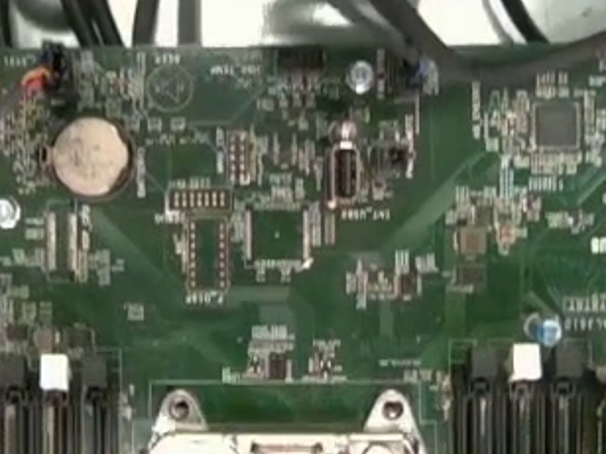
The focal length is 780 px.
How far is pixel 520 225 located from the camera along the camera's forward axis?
21.2 cm

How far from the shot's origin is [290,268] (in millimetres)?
207

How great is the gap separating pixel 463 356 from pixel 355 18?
3.85 inches

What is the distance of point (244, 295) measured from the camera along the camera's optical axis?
0.677 feet

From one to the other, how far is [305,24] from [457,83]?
45 mm

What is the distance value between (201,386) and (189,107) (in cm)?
7.4

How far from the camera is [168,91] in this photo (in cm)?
20.6

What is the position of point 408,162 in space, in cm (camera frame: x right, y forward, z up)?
(2.7, 21.0, 1.7)

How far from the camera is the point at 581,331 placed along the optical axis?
8.37 inches

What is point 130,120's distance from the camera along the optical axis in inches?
8.09

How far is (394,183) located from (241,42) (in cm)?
5.9

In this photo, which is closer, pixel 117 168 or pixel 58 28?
pixel 117 168

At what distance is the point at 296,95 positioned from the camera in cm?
20.9

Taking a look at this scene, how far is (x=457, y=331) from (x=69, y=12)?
0.14 meters

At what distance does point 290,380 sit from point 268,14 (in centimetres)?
10.2

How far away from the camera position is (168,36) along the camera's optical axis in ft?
0.73

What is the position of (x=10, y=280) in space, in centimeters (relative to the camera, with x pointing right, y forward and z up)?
(-7.8, 20.2, -1.4)

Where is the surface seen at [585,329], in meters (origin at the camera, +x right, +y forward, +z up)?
(0.074, 0.213, -0.027)

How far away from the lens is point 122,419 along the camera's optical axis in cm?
20.3

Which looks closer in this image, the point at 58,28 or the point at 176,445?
the point at 176,445

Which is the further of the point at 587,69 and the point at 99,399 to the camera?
the point at 587,69
